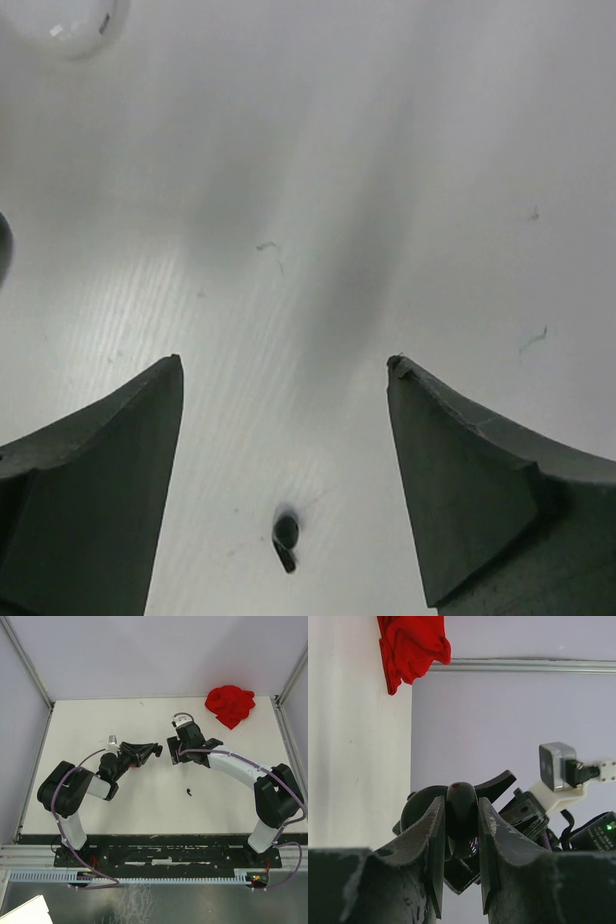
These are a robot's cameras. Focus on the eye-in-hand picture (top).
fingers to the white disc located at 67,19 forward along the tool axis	6 in.
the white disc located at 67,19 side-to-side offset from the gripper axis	4 in to the left.
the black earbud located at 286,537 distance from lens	10 in.
